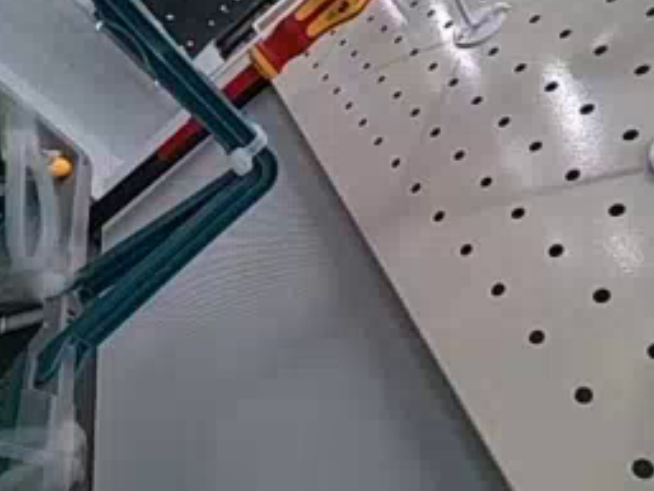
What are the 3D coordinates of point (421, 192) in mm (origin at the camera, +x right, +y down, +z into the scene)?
(51, -30, 313)

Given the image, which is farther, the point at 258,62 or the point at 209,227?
the point at 258,62

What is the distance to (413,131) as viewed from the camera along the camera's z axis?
0.346 meters

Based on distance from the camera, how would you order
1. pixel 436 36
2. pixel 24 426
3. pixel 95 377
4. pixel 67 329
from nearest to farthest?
pixel 24 426
pixel 67 329
pixel 436 36
pixel 95 377

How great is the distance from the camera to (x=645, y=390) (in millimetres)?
200

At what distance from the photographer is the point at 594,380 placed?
210mm

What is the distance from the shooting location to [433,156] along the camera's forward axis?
324 mm

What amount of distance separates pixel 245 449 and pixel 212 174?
11.45 inches

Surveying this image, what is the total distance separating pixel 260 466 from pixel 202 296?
0.161m

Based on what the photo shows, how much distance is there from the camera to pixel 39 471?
0.165 m

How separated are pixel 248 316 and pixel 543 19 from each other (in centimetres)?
26.4

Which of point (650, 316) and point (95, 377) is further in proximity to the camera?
point (95, 377)

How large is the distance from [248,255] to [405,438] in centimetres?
20.3

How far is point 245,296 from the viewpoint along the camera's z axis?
1.303ft

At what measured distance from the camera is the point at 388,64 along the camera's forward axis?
1.326ft

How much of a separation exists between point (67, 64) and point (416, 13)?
3.044 metres

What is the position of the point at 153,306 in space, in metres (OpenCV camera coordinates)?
(-0.149, 0.053, 0.460)

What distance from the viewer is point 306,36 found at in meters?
0.321

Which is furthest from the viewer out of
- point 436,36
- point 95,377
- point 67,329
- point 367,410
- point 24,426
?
point 95,377

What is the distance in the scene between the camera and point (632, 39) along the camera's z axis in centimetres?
29.1

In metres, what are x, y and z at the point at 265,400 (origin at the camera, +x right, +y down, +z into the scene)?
(-0.037, 0.093, 0.329)

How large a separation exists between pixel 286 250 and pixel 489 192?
0.529 feet
